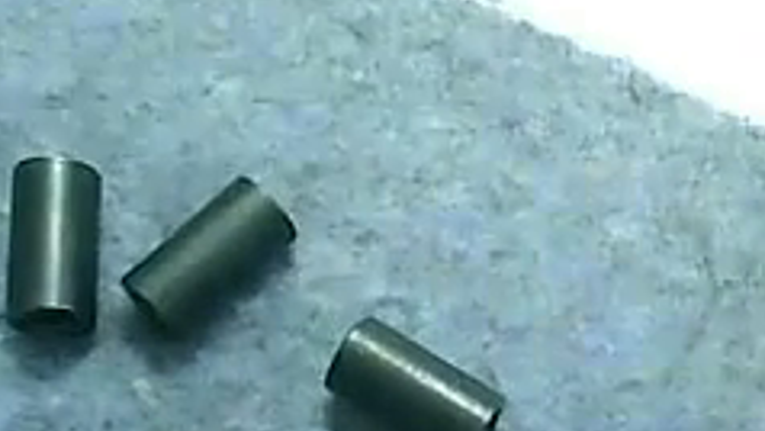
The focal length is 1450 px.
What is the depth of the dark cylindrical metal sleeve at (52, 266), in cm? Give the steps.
Real size ~ 3.6 cm
Opposite edges: (50, 330), (57, 156)
Size in the image = sqrt((57 - 50)**2 + (330 - 156)**2) = 174 px
Depth = focal length * real size / size in the image = 1450 * 3.6 / 174 = 30.0 cm
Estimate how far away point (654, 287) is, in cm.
32.0
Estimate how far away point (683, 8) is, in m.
0.343
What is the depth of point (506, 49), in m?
0.335
